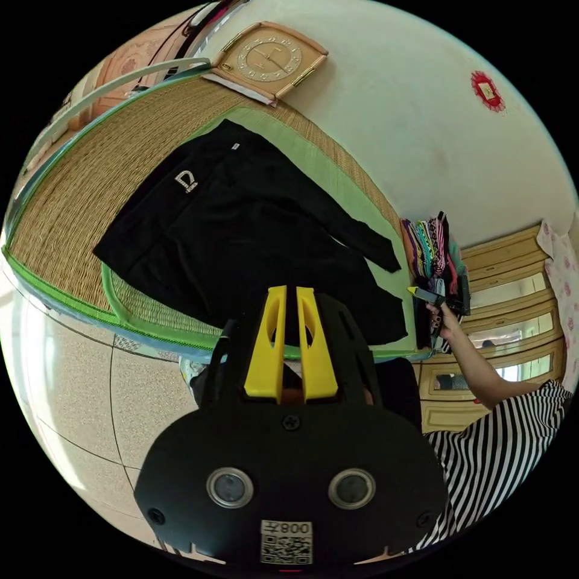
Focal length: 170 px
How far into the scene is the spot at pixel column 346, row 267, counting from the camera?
around 41.4cm

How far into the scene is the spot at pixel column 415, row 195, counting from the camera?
around 83.4cm

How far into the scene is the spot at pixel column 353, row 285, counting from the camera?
around 41.6cm

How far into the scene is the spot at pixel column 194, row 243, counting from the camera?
around 21.0cm

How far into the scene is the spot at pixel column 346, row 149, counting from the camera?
around 67.9cm

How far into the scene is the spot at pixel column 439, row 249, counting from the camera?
around 78.0cm

